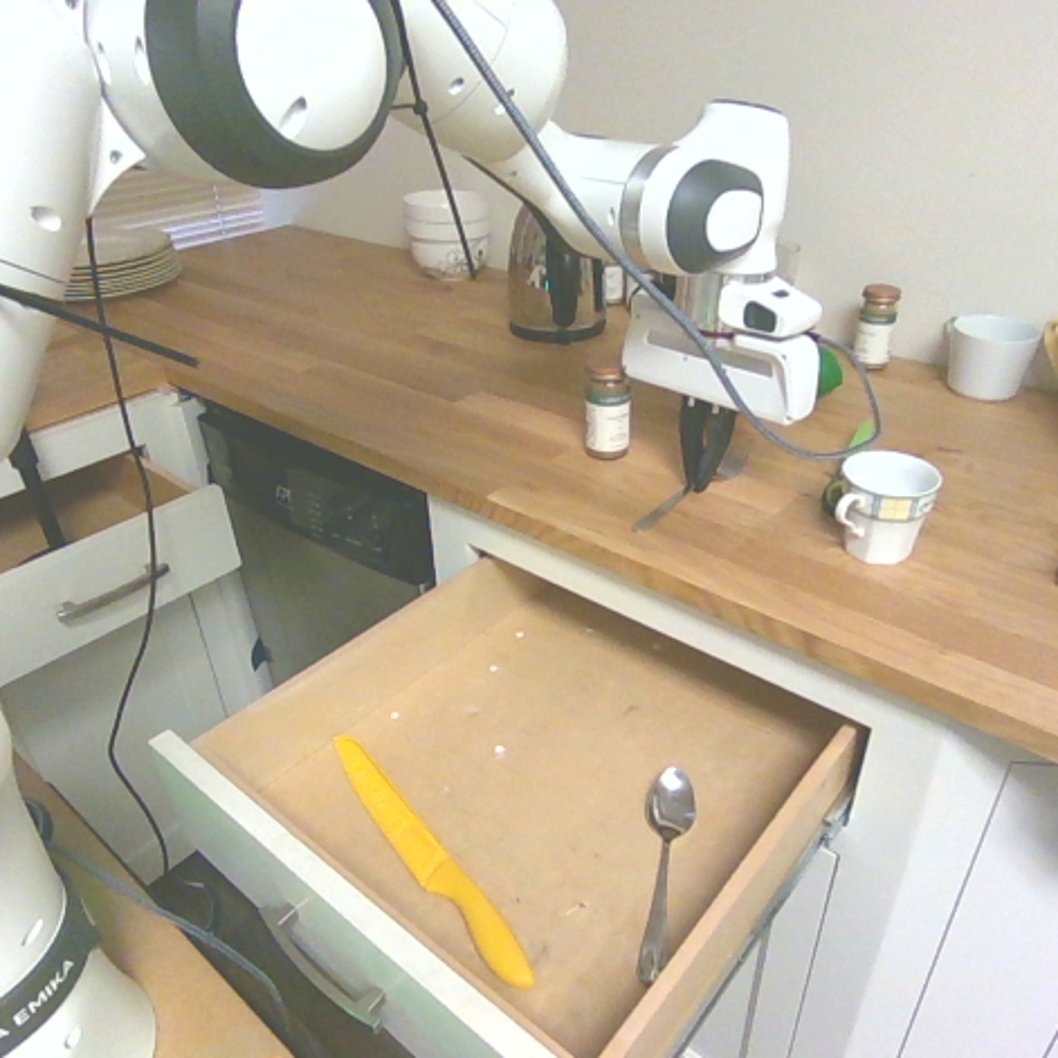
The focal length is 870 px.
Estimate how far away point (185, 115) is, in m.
0.346
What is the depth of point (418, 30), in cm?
43.6
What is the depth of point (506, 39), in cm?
46.4
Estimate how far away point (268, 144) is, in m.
0.350
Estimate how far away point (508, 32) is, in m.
0.464
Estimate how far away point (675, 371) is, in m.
0.835
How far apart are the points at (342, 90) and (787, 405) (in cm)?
50.6
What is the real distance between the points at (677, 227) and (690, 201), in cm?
2.1
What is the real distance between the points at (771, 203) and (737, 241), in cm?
6.7
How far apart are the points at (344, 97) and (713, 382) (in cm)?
51.3
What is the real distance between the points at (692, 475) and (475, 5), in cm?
50.7
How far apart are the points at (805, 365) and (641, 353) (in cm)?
17.3
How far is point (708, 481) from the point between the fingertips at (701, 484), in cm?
1.3
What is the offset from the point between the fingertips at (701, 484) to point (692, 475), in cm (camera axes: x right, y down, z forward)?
-1.1, -0.8, -1.1
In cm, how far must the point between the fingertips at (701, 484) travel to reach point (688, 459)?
3.1
